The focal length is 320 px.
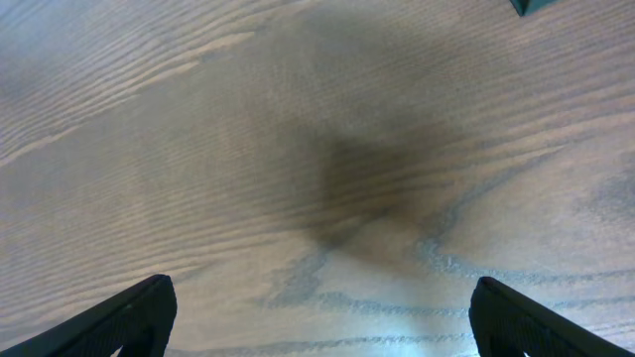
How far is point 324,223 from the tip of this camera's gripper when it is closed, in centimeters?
13.7

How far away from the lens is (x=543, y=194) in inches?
7.57

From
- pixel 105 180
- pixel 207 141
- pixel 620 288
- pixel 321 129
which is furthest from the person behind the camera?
pixel 105 180

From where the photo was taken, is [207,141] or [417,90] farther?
[207,141]

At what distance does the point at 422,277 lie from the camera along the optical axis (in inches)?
8.11

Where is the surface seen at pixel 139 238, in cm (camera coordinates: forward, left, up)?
(28.4, 16.0, -5.2)

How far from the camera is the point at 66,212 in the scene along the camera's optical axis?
1.045 feet

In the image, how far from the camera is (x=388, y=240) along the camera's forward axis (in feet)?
0.709

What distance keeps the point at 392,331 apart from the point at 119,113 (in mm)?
316

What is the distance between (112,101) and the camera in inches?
12.79

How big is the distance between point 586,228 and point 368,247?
0.416 feet

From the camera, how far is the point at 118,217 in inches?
11.64

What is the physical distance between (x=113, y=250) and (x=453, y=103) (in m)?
0.310

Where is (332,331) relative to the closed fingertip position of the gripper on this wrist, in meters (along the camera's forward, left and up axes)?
(0.122, -0.010, -0.070)

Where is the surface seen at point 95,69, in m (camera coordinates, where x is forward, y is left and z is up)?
(0.342, 0.240, 0.118)

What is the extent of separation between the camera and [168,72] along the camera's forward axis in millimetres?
307

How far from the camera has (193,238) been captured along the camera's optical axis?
265 mm

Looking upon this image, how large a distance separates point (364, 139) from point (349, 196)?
43 mm

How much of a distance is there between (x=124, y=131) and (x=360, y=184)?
240 mm

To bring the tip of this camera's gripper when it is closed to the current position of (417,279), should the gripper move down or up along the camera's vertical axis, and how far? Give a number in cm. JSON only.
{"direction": "down", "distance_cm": 3.0}

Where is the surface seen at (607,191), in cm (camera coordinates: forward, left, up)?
(18.3, -16.5, -0.7)

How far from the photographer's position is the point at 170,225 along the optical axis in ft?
0.903

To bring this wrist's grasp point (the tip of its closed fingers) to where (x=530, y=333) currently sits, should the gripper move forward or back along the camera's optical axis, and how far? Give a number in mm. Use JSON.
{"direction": "back", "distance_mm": 26}

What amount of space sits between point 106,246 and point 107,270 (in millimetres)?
22

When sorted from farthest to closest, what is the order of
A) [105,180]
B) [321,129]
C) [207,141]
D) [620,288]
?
[105,180]
[207,141]
[321,129]
[620,288]

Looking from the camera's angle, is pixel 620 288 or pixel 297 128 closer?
pixel 620 288

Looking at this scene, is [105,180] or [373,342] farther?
[105,180]
